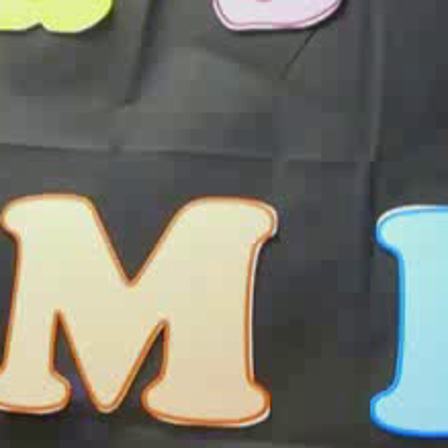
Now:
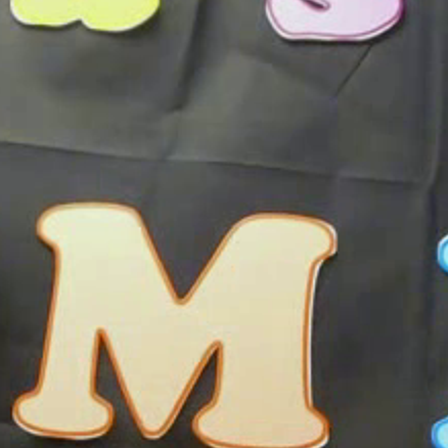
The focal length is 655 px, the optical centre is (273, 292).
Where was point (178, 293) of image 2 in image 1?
[128, 276]
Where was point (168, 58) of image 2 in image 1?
[122, 54]
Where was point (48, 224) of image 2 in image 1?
[11, 215]
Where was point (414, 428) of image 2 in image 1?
[354, 401]
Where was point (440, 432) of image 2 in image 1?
[379, 405]
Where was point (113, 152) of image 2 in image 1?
[71, 146]
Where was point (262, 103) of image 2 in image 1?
[210, 93]
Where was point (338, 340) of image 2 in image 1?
[280, 317]
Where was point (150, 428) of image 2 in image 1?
[103, 402]
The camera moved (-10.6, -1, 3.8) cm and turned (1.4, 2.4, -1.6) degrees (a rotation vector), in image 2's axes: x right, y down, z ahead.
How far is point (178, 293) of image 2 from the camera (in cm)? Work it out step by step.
Same point in image 1: (128, 276)
Lens distortion: small
Without the rotation = (128, 276) rotated by (-1.4, -2.4, 1.6) degrees = (99, 287)
Parallax in x = 99 - 178 = -79 px
Pixels from centre = 99 - 273 = -174 px
Depth = (focal length · move right - pixels from centre · move ahead) / parallax = (655 · (-10.6) - (-174) · 3.8) / (-79) = (-6943 - (-661.2)) / (-79) = -6281.8 / (-79) = 79.5 cm
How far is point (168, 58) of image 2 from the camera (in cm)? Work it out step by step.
Same point in image 1: (122, 54)
Lens distortion: too large to triangulate
Depth ≈ 87.1 cm
